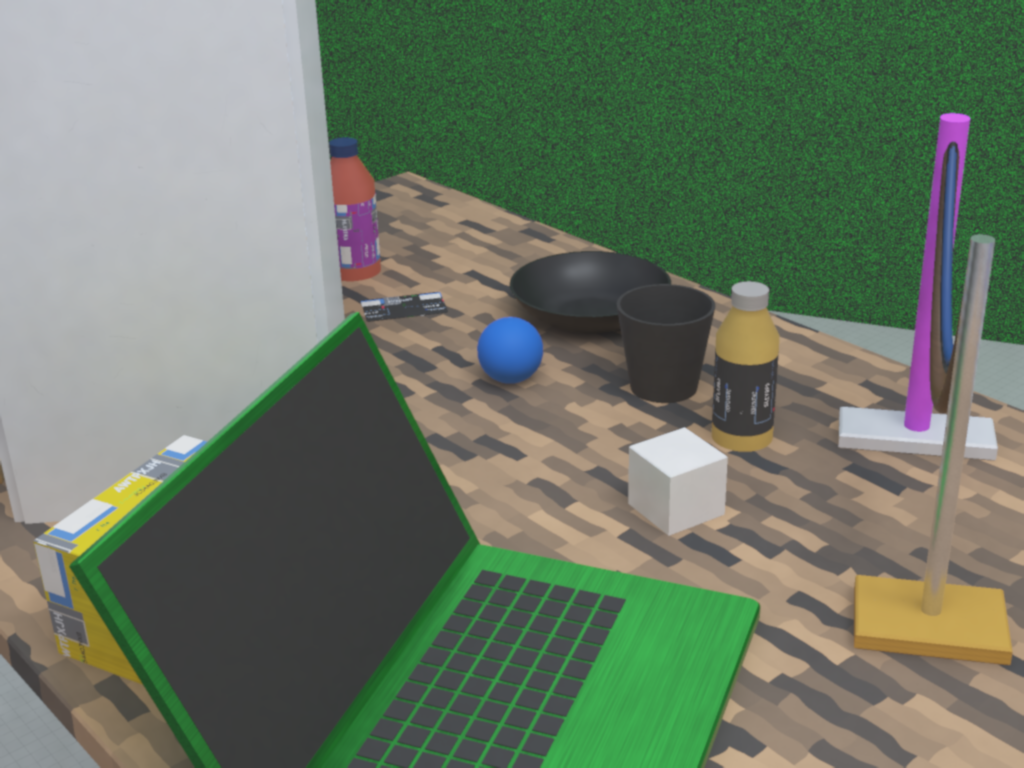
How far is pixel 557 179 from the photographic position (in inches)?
142.57

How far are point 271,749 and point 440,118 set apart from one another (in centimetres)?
298.7

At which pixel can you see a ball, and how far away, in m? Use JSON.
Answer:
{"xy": [510, 350], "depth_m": 1.280}

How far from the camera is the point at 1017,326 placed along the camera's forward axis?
333.8 cm

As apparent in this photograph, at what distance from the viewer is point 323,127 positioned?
1227mm

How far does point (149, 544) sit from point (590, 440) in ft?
1.692

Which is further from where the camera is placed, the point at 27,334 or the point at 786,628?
the point at 27,334

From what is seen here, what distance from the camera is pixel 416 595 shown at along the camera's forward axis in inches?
38.68

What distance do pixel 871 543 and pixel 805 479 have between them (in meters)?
0.100

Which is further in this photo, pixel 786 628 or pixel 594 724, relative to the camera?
pixel 786 628

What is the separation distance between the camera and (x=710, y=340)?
138.8 centimetres

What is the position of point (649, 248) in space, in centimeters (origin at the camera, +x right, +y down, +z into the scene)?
(35.5, -35.0, 361.1)

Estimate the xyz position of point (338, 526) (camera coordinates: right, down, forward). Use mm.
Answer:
(-115, 95, 929)

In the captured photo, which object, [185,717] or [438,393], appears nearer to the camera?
[185,717]

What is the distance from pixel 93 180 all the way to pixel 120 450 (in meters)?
0.224

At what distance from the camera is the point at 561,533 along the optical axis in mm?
1096

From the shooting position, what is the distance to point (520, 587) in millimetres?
1013

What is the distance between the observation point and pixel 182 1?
95.1cm

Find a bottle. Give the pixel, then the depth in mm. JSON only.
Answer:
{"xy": [745, 372], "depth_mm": 1162}
